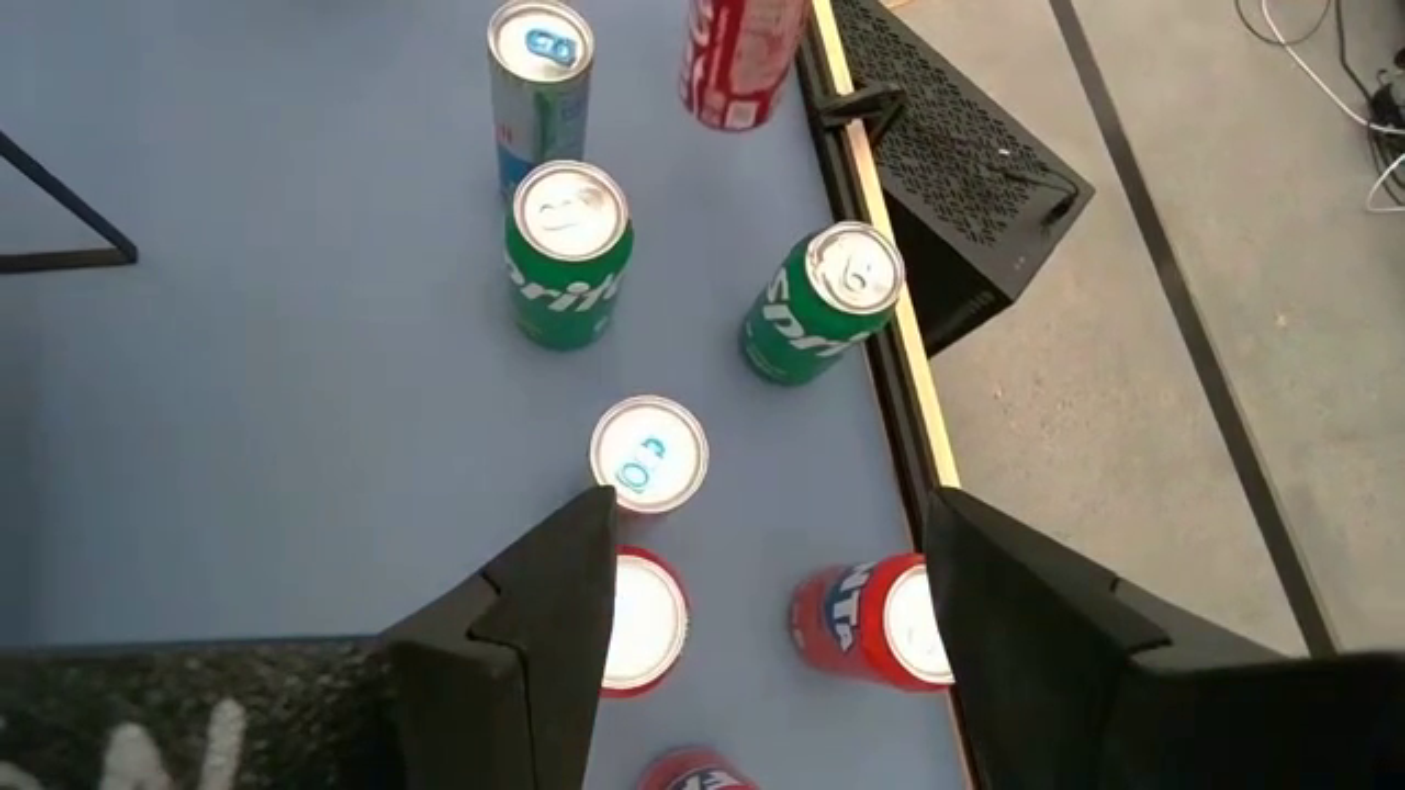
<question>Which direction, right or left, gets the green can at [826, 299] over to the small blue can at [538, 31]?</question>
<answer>left</answer>
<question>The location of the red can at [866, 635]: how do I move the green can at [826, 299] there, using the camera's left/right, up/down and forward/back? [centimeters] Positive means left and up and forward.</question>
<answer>[-1.3, -16.0, -3.3]</answer>
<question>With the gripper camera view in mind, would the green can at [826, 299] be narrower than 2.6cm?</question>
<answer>Nope</answer>
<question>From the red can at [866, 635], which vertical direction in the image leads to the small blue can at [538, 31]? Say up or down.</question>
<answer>up</answer>
